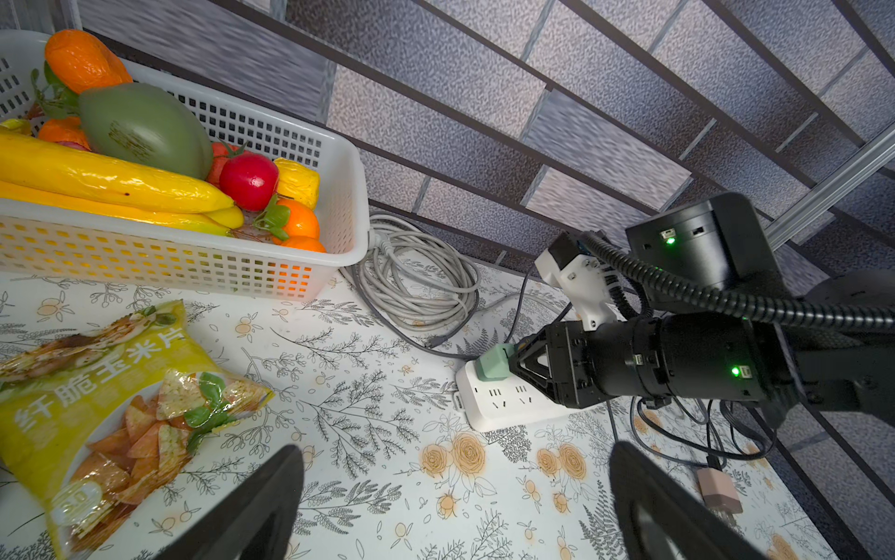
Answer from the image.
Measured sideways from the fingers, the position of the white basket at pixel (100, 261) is 29.7 cm to the left.
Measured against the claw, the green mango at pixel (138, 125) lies left.
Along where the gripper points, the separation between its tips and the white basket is 18.0 cm.
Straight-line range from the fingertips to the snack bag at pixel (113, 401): 25.4 cm.
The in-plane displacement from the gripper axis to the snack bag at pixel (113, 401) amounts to 22.5 cm to the left and 7.4 cm down.
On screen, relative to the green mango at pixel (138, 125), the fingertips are lower.
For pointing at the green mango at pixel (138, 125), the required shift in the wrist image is up.
